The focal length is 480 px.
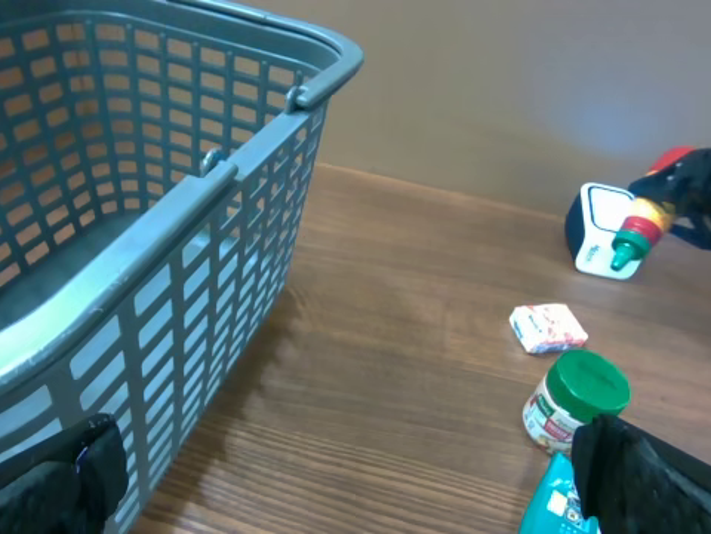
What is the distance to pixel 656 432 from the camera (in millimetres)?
495

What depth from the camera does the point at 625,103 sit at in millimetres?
685

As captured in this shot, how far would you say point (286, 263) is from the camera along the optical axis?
47.0 centimetres

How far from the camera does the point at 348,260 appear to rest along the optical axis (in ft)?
2.06

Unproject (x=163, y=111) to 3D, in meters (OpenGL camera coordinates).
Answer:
(-0.197, 0.159, -0.493)

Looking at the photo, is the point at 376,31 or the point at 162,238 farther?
the point at 376,31

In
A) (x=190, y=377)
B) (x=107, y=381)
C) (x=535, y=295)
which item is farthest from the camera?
(x=535, y=295)

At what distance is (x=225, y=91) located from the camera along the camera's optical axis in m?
0.46

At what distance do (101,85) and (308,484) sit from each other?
0.43 meters

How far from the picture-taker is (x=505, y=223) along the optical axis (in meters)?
0.76

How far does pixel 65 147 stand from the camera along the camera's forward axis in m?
0.48

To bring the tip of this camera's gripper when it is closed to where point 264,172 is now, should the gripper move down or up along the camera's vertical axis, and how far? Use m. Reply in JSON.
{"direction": "up", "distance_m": 0.086}

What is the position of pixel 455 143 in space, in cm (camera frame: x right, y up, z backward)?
(15.9, 19.6, -76.1)

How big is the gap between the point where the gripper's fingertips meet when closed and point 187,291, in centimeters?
19.3

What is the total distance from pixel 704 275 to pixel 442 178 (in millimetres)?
435

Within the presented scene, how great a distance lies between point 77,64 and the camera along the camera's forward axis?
1.503 ft

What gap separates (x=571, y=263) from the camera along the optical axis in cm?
70.4

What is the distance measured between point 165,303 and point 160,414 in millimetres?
95

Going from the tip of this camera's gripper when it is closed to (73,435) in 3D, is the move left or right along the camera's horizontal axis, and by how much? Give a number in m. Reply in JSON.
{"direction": "left", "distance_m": 0.048}

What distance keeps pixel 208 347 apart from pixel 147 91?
307mm

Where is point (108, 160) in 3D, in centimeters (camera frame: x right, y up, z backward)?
(-27.1, 11.7, -52.8)

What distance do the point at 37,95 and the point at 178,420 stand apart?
0.32 meters

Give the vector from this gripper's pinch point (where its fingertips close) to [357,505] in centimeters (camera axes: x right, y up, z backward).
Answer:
(0.2, -16.0, -29.5)

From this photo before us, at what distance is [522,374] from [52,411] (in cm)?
46.2

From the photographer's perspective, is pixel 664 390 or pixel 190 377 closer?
pixel 190 377

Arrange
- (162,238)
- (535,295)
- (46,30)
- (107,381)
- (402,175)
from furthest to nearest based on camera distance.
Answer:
(402,175)
(535,295)
(46,30)
(107,381)
(162,238)

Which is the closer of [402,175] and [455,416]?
[455,416]
